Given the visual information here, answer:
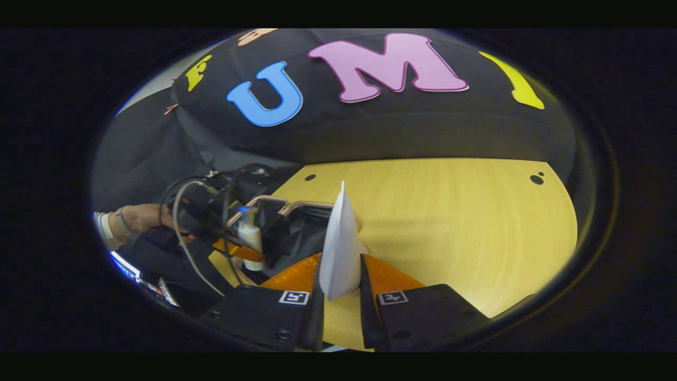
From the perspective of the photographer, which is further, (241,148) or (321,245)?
(241,148)

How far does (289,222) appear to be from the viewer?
0.46 metres

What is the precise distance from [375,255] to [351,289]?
0.24 m

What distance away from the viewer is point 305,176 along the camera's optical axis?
0.72 m

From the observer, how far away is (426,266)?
0.25m

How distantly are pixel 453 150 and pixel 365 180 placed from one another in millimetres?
349

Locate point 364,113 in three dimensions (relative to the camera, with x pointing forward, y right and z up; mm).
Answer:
(422, 81, 320)

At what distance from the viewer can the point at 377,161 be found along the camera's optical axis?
23.71 inches

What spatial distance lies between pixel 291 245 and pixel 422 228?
1.118 feet

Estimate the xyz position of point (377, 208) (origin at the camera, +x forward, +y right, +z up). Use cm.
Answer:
(42.8, 10.6, -1.5)

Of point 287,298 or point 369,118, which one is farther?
point 369,118

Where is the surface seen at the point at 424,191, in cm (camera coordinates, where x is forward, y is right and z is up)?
(40.4, 24.3, 3.8)

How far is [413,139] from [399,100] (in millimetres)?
160

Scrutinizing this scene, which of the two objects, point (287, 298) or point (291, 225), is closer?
point (287, 298)

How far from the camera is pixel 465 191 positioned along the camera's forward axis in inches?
13.26

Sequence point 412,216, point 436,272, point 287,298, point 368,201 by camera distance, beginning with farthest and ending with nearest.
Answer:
point 368,201
point 412,216
point 436,272
point 287,298

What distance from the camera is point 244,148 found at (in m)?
0.63

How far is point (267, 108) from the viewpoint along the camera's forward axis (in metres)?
0.45

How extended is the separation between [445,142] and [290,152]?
618mm

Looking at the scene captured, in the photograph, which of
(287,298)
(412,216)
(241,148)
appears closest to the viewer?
(287,298)

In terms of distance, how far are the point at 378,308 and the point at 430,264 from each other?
25.8 centimetres

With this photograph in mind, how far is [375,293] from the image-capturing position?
0.08 metres

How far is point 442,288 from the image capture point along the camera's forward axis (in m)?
0.06
